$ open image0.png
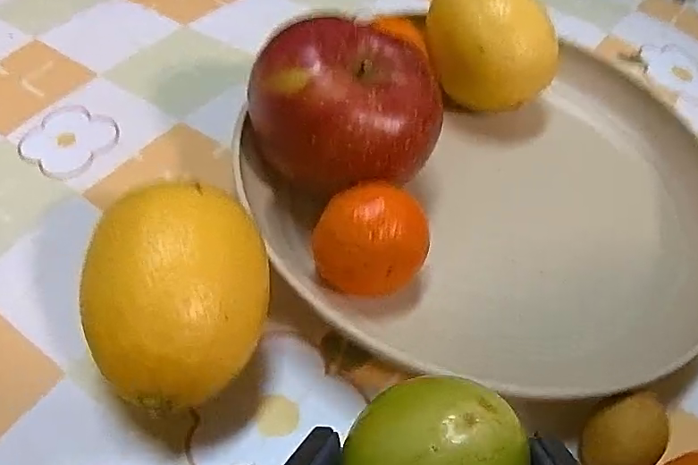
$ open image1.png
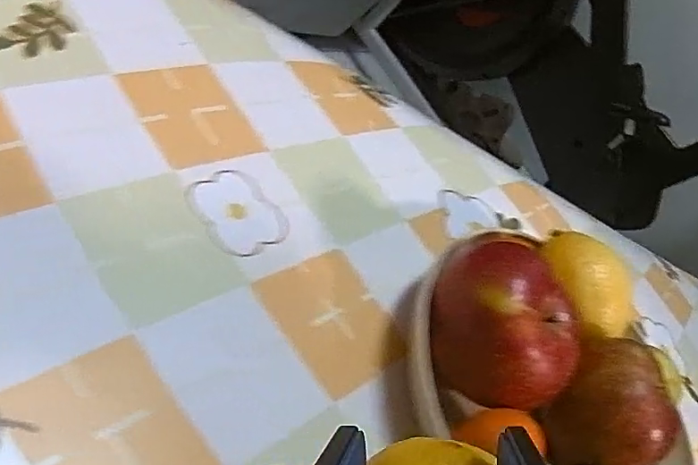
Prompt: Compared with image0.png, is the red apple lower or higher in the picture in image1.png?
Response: lower

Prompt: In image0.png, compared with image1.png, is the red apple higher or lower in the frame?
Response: higher

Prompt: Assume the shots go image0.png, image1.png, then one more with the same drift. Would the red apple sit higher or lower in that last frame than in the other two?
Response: lower

